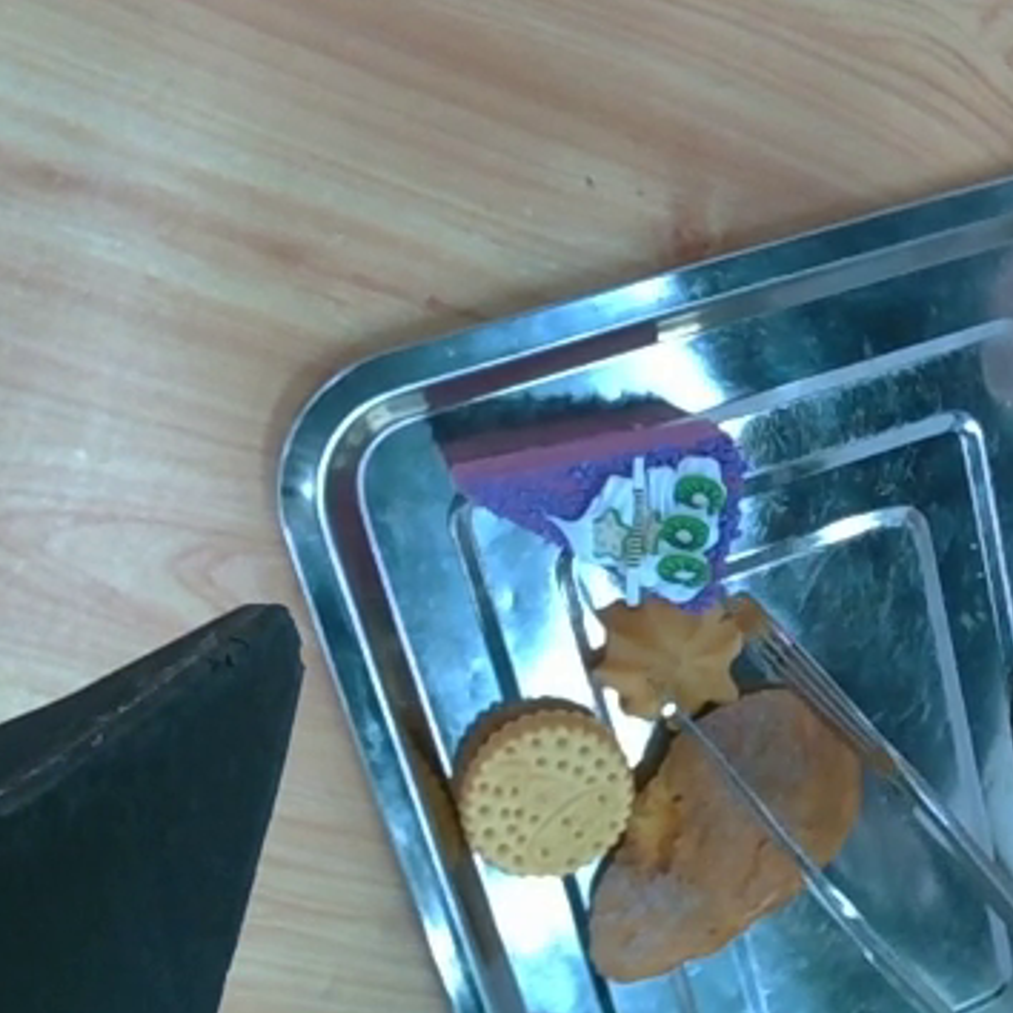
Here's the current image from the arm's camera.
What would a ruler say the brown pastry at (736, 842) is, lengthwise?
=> I'd guess 10 cm.
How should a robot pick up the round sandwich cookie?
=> Grip it gently by its sides, since squeezing too hard could crumble it.
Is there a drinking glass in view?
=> No, there isn't one.
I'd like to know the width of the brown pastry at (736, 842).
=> About 6 cm across.
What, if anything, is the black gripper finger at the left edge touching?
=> The visible black finger isn't touching any of the items on the tray.
